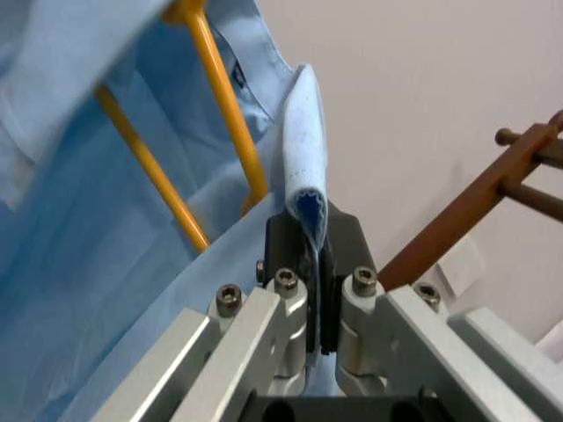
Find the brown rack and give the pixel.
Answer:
(493, 193)

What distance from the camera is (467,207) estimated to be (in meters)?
0.523

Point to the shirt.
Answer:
(305,149)

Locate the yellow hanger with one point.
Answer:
[221,106]
